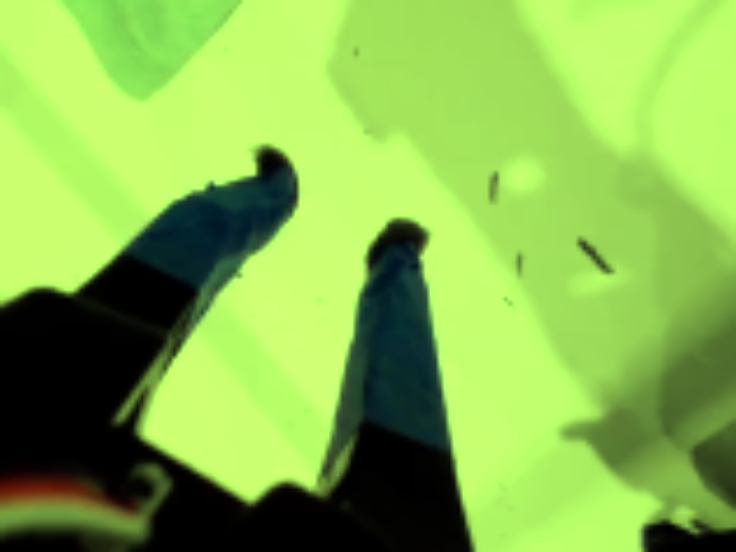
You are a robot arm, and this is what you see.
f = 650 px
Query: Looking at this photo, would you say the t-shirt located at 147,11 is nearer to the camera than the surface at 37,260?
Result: yes
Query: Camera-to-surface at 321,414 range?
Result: Its depth is about 307 millimetres.
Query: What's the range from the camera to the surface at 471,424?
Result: Estimated at 265 millimetres.
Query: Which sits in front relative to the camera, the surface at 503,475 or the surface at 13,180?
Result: That's the surface at 503,475.
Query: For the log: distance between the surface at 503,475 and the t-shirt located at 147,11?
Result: I get 227 millimetres.
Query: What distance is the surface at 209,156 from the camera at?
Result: Depth: 257 millimetres.
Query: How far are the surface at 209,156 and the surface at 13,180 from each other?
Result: About 132 millimetres, straight-line.
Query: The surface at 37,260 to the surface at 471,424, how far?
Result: Approximately 246 millimetres.
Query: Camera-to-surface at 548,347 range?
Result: 229 millimetres or so.
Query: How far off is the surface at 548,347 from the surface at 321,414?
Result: The distance is about 123 millimetres.
